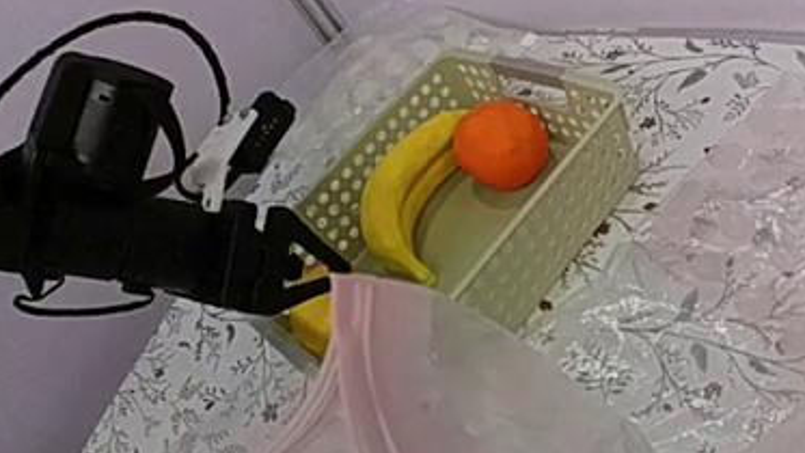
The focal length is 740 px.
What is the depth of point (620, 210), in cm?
54.7
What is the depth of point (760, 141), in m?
0.520
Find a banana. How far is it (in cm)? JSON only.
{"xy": [406, 180], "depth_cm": 58.9}
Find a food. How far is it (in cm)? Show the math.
Position in the image: (501, 139)
Edges: (478, 178), (528, 111)
Size in pixels = √((528 − 478)² + (178 − 111)²) = 84 px
Physical size ≈ 6.7 cm
Depth = focal length × physical size / size in pixels = 740 × 6.7 / 84 = 59.0 cm
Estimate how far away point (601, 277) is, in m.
0.522
